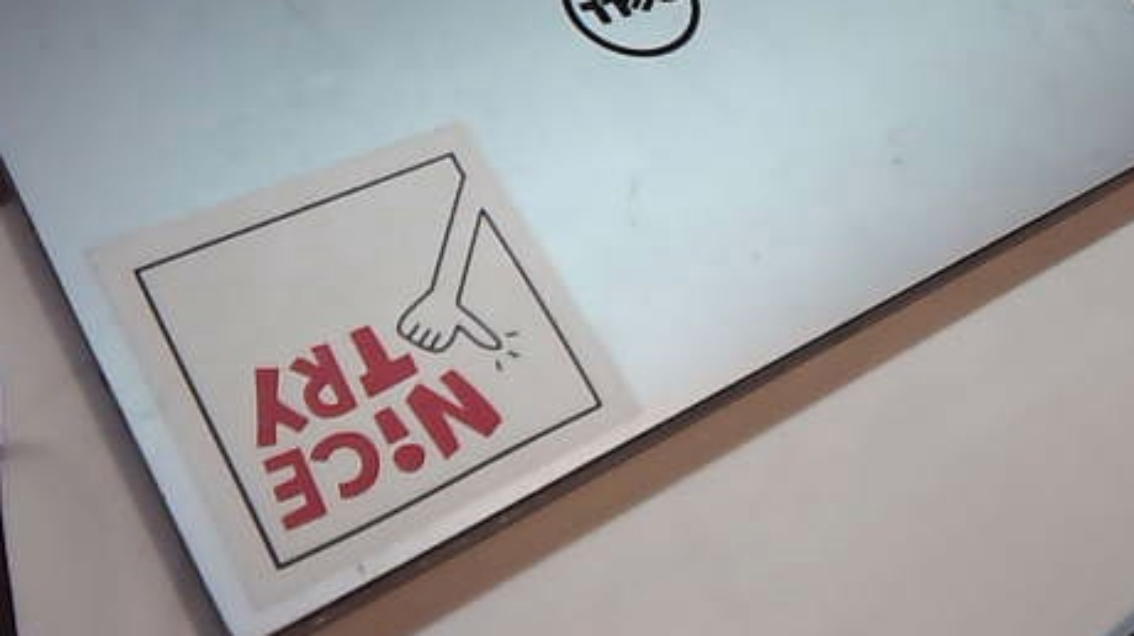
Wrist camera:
Width of the white sticker at <358, 338> please. Report lengths in cm. Leave out the unit. Answer: 8.9
How far is the white sticker at <358, 338> away from the silver laptop at <462, 99>? Report lengths in cm. Leave out the unit. Answer: 7.2
Find the depth of the silver laptop at <462, 99>. Report lengths in cm. Leave out the unit. Answer: 29.1
What's the camera's distance to the white sticker at <358, 338>? Report lengths in cm. Leave out the unit. Answer: 25.4
